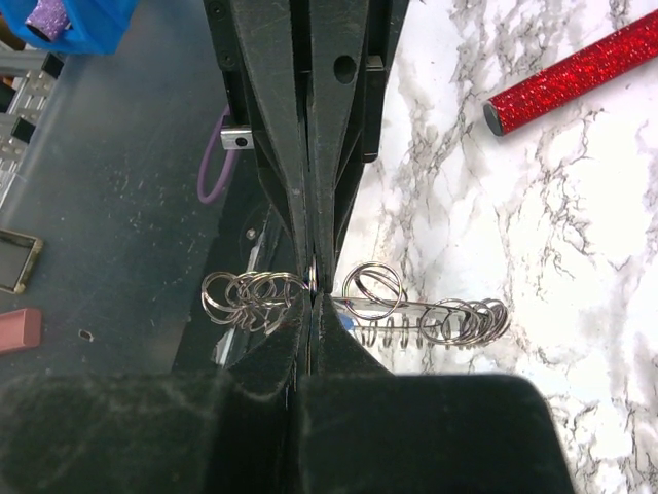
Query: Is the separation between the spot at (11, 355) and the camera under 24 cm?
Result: no
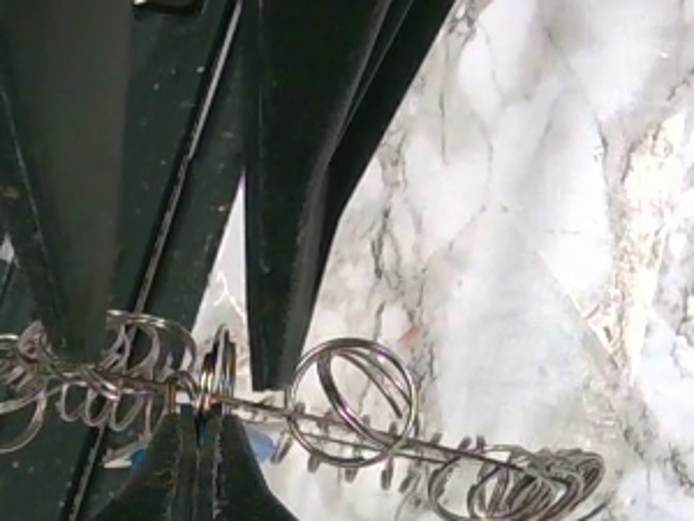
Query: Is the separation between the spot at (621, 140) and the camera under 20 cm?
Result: no
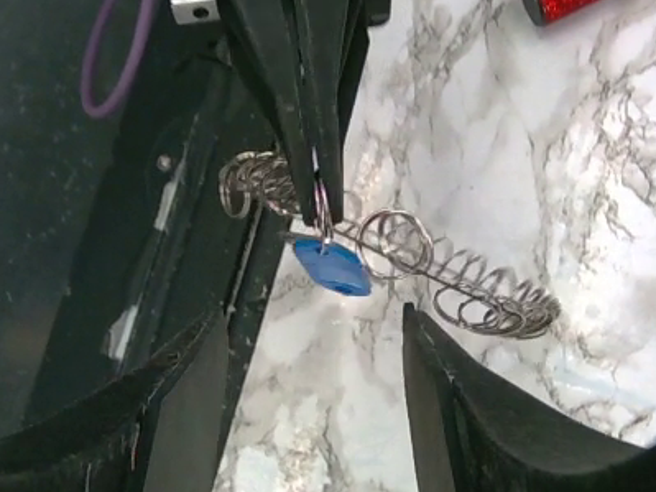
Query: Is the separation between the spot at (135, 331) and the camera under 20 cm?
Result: no
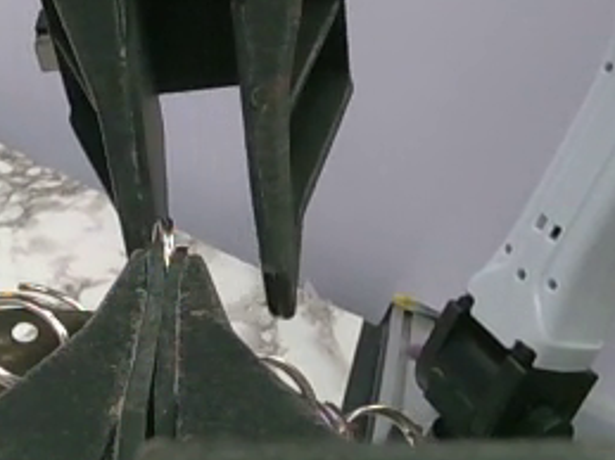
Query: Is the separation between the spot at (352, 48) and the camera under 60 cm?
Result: no
